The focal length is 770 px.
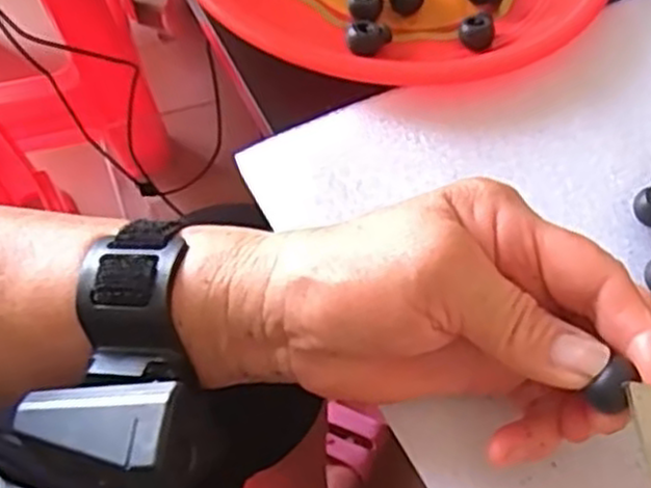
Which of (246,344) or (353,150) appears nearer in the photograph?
(246,344)

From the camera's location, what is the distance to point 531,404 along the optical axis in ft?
0.862

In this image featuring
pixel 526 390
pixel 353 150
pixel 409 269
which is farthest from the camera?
pixel 353 150

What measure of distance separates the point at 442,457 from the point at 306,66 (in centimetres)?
18.3

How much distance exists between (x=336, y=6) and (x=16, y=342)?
0.737 feet

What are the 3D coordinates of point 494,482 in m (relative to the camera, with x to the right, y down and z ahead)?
(0.061, 0.085, 0.269)

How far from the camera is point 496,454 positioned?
0.807 feet

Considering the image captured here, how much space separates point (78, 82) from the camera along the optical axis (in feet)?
3.605

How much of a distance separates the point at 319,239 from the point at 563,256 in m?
0.080

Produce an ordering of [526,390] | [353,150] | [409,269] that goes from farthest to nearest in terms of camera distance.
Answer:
[353,150] > [526,390] > [409,269]

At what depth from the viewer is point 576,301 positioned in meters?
0.239

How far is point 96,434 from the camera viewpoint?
0.263m

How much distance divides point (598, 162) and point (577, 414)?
0.139 metres

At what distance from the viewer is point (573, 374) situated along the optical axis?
230 millimetres

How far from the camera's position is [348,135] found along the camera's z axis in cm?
34.8

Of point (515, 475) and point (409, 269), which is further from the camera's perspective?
point (515, 475)

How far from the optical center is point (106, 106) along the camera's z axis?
1.126m

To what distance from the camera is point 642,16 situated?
1.289ft

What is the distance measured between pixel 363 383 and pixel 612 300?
0.088 m

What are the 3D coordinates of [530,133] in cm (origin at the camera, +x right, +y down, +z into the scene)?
(9.5, -5.1, 35.0)

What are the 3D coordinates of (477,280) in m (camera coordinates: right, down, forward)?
(0.047, 0.011, 0.233)

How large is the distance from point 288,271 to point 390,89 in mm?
136

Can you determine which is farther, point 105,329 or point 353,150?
point 353,150
